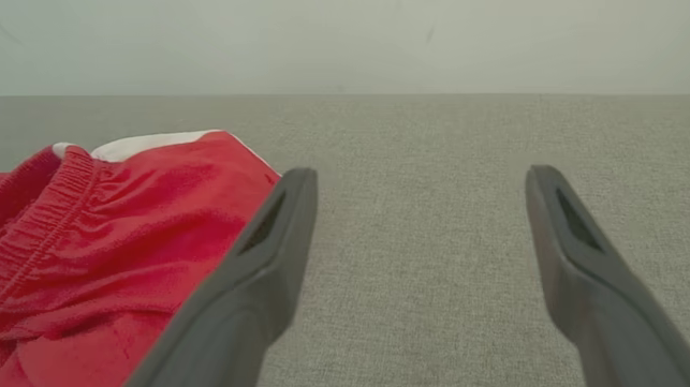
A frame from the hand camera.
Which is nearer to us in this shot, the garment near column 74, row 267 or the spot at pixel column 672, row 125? the garment near column 74, row 267
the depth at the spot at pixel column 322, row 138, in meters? approx. 0.397m
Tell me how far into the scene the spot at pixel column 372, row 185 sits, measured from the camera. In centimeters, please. approx. 33.6cm
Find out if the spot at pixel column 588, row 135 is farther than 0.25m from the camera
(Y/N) Y
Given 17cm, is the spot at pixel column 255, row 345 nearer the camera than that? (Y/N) Y
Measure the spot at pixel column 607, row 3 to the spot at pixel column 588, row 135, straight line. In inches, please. approx. 9.1in
